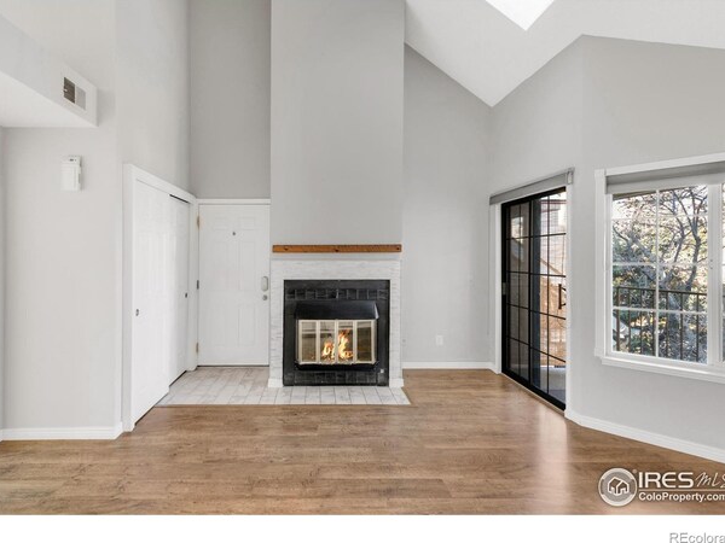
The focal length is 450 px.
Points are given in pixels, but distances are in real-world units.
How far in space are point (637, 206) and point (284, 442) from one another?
3.05m

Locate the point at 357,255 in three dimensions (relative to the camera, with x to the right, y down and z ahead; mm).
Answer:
(-55, -163, 4551)

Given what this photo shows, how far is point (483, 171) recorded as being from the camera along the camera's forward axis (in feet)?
17.4

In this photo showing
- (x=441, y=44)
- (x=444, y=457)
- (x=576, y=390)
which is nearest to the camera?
(x=444, y=457)

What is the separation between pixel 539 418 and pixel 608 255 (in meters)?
1.40

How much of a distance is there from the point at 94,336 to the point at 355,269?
233 centimetres

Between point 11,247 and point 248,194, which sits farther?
point 248,194

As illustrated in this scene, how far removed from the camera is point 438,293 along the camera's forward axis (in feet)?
17.4

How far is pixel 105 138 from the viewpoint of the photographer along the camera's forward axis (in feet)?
10.4

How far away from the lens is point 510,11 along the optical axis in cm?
375

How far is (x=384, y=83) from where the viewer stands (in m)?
4.47

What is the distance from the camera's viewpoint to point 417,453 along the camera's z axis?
2.99 metres

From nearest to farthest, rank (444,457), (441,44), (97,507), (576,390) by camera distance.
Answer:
(97,507), (444,457), (576,390), (441,44)

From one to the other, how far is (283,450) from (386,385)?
1721 mm

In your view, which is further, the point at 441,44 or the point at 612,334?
the point at 441,44

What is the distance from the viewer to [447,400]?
13.6ft

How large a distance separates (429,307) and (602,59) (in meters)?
2.95

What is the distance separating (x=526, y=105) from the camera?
439 centimetres

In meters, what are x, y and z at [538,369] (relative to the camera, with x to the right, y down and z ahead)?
(1.69, 0.95, 4.39)

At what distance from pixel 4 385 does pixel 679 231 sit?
479 centimetres

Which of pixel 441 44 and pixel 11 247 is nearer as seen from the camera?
pixel 11 247

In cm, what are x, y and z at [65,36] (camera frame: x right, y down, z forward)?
(-204, -162, 312)

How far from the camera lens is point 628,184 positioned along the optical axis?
327cm
